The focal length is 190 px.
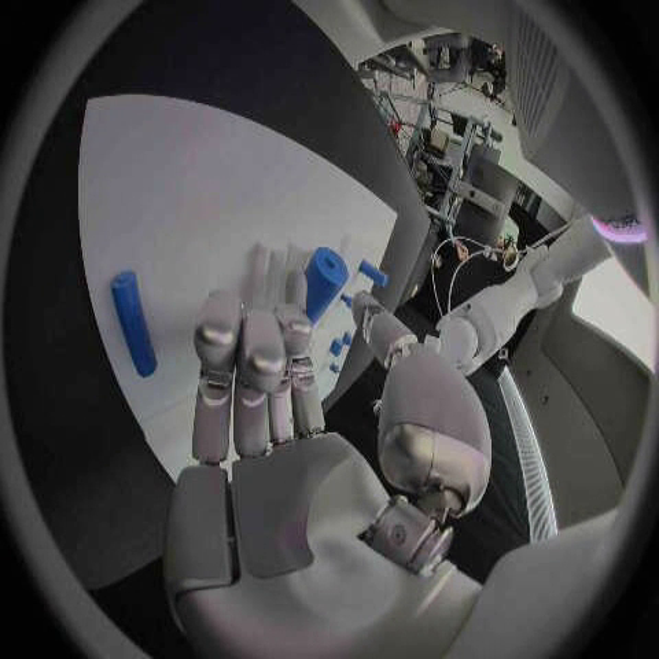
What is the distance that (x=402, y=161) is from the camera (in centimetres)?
23.3

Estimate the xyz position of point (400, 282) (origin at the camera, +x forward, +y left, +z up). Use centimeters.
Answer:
(56.1, -24.6, 11.8)

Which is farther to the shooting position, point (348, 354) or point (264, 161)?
point (348, 354)

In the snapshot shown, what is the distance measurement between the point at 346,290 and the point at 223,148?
0.216 m

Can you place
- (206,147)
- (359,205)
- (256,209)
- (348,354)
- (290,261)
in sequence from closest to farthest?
(206,147) → (256,209) → (290,261) → (359,205) → (348,354)

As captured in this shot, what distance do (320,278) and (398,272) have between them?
1.341 feet

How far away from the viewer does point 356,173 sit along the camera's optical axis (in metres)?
0.173

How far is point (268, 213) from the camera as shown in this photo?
123 mm

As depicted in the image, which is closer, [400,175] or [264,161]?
[264,161]

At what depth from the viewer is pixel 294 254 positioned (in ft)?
0.533

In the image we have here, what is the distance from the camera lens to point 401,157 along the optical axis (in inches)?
8.79

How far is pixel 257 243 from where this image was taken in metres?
0.128

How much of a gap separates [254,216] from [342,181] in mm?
99

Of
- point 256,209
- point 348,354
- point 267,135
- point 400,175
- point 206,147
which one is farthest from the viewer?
point 348,354

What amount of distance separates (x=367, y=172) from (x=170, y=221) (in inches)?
7.98

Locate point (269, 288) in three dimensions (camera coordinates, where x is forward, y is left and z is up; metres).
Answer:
(0.159, 0.049, 0.028)

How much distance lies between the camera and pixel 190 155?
66 millimetres

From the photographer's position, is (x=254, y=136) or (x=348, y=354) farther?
(x=348, y=354)

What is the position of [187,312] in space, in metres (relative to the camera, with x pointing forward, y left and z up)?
(0.107, 0.096, 0.008)

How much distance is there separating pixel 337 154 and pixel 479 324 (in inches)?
13.50

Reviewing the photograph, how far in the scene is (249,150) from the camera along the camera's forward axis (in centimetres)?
8.8

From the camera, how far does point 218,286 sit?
11.9cm

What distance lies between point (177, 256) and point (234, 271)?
0.043m
